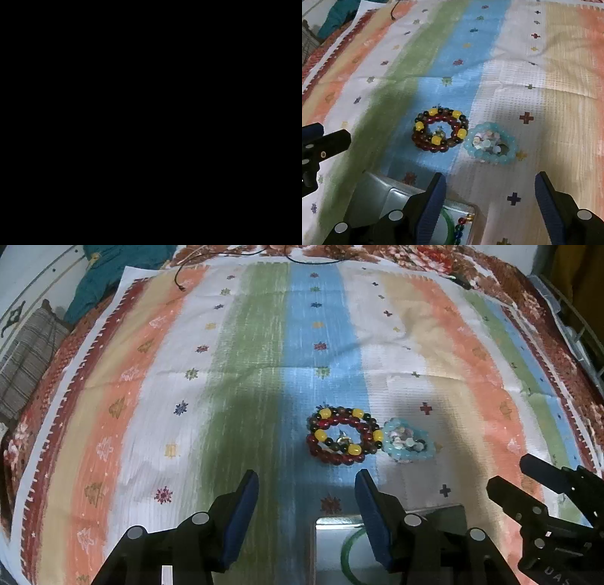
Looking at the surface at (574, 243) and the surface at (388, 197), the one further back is the surface at (388, 197).
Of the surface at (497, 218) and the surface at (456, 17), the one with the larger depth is the surface at (456, 17).
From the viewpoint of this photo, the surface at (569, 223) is 64 millimeters away.
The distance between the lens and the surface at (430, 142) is 288 millimeters.
